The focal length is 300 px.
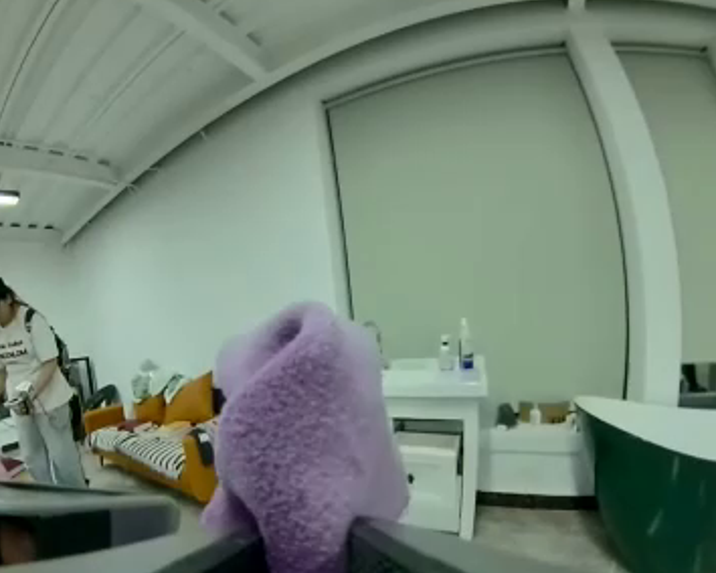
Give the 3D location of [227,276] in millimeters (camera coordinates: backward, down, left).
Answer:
(-2061, -96, 910)

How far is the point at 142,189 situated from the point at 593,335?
3.688 metres

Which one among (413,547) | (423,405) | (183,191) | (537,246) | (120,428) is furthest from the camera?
(183,191)

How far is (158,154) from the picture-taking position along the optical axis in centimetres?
230.5

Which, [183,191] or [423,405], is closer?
[423,405]

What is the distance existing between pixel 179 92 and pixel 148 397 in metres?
2.375

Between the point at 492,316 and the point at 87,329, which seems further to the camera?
the point at 87,329

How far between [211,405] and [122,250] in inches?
80.76

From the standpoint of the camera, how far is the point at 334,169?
6.585ft

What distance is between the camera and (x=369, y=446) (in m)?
0.094

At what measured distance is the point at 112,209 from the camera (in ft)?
9.251

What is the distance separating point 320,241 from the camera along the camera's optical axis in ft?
5.941

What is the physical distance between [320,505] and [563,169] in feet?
6.504

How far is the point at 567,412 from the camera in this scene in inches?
55.25

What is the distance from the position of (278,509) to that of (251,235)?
6.846ft

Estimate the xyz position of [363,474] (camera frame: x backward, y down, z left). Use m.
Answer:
(-0.088, 0.061, -0.003)

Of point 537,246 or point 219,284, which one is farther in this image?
point 219,284

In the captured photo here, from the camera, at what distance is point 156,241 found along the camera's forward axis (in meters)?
2.423

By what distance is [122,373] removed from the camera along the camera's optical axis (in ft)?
8.495

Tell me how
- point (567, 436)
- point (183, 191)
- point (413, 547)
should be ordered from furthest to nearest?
point (183, 191)
point (567, 436)
point (413, 547)

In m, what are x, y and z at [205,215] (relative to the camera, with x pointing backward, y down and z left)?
(-2.194, -0.580, 1.136)

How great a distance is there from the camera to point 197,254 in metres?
2.201

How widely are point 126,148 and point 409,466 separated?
3.298m
